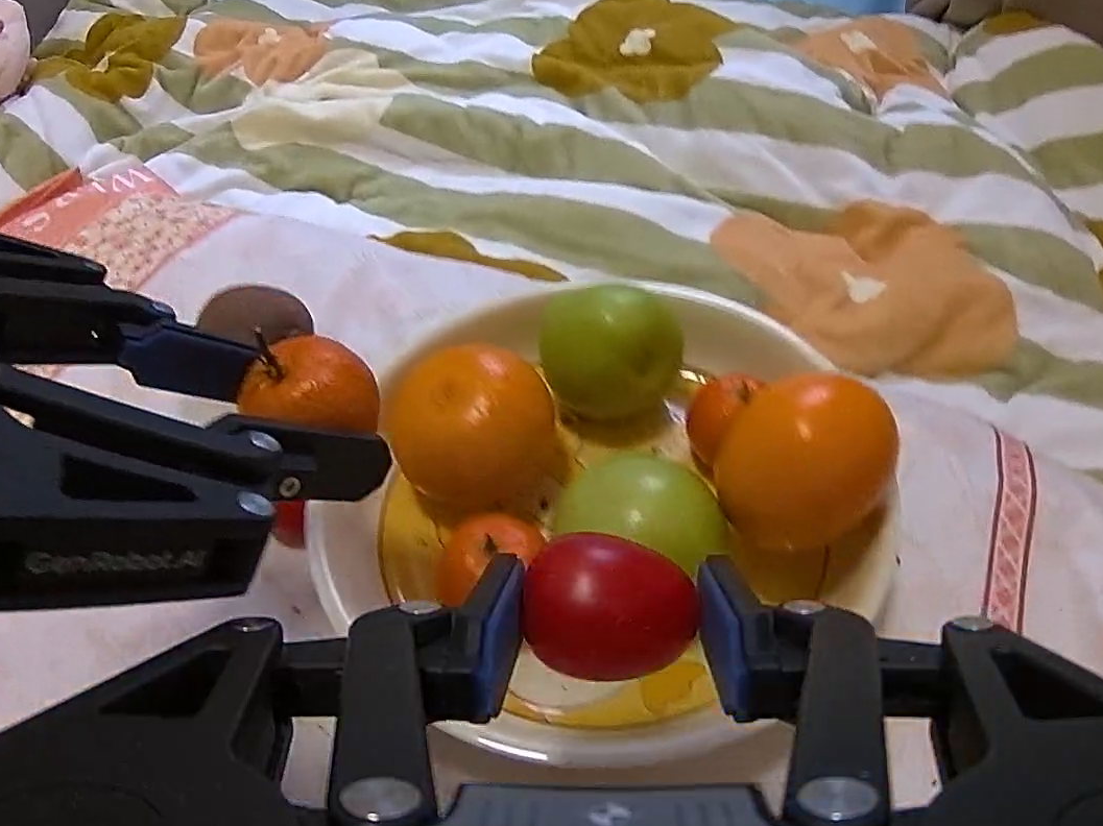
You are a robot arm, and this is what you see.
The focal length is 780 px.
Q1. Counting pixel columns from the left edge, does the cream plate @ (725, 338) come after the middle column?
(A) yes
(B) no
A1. (A) yes

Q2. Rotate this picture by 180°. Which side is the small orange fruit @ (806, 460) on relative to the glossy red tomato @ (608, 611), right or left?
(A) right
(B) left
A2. (B) left

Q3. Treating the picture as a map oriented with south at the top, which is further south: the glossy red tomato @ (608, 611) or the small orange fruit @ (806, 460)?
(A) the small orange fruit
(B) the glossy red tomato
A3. (A) the small orange fruit

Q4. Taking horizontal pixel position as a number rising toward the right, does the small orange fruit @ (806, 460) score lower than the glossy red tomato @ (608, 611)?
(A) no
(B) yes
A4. (A) no

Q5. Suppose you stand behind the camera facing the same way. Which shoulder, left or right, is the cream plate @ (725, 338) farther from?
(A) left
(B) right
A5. (A) left

